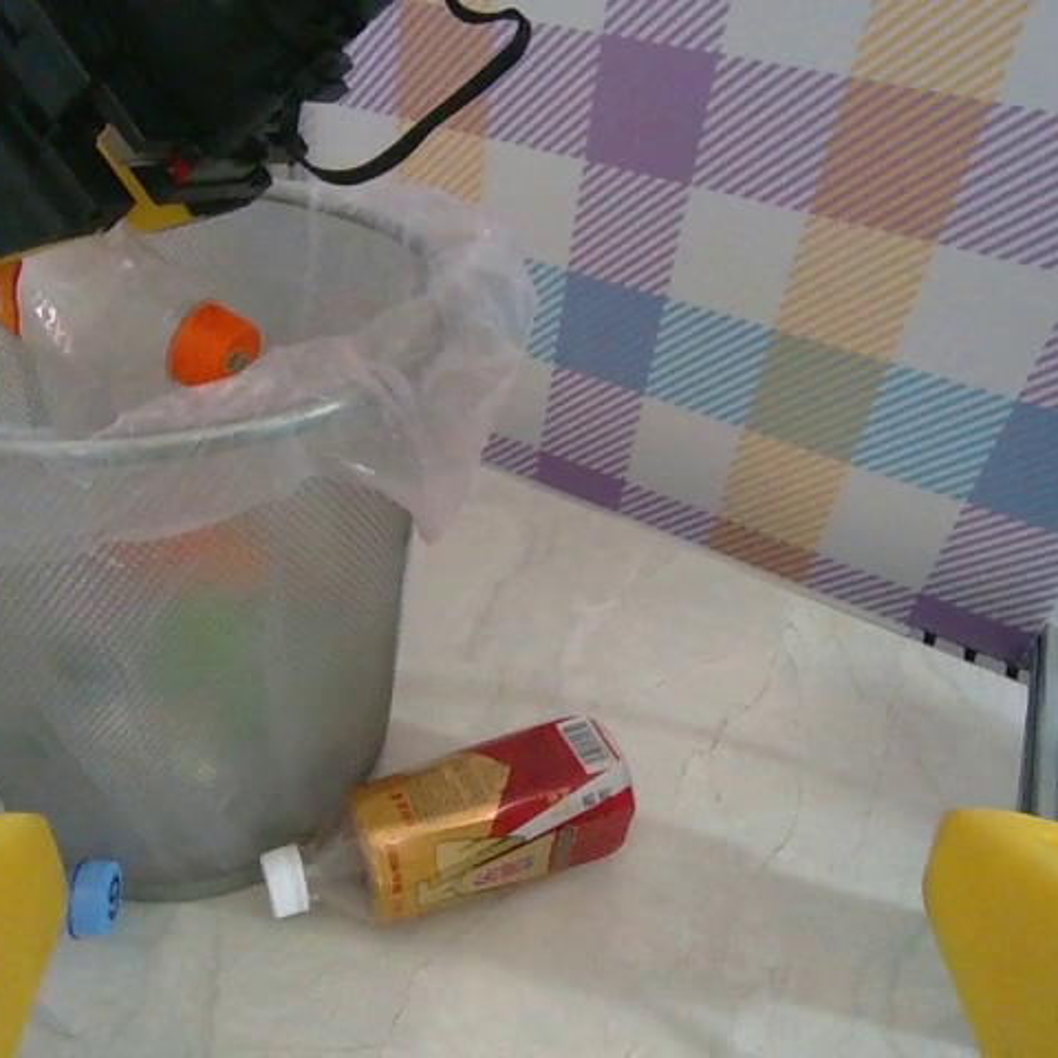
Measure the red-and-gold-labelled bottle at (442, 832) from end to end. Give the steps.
True size: about 18.0 cm
Edges: (267, 888), (629, 773)
Apparent size = sqrt((629 - 267)^2 + (888 - 773)^2) = 380 px
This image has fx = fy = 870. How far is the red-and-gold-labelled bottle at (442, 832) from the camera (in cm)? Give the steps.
Distance from the camera = focal length * true size / apparent size = 870 * 18.0 / 380 = 41.2 cm
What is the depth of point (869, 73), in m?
0.552
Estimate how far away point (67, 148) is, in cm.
24.3
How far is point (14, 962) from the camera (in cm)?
8.5
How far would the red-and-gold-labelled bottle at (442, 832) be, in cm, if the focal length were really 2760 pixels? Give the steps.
Distance from the camera = focal length * true size / apparent size = 2760 * 18.0 / 380 = 130.7 cm
